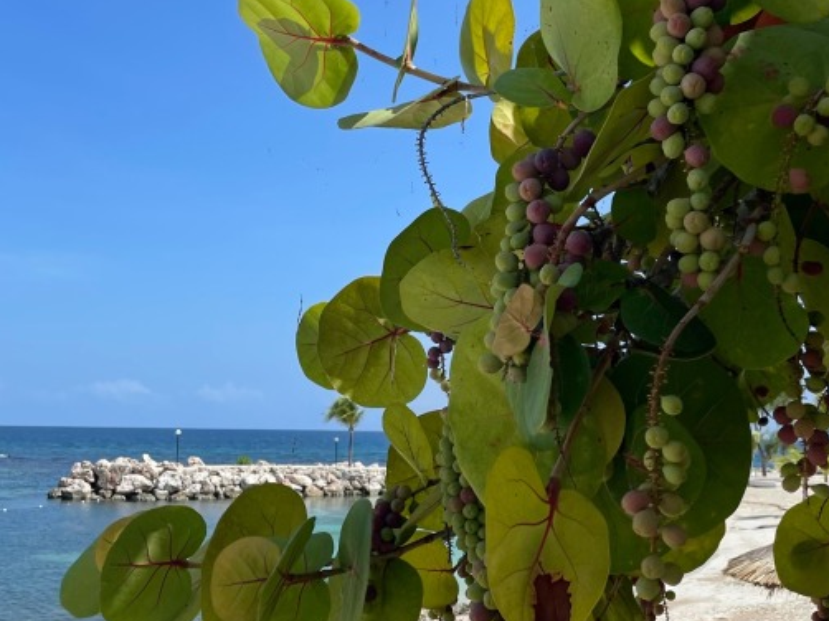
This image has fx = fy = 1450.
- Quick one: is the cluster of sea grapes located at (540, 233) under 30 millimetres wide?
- No.
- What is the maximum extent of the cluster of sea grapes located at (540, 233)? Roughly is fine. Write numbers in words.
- One hundred eighty-two millimetres.
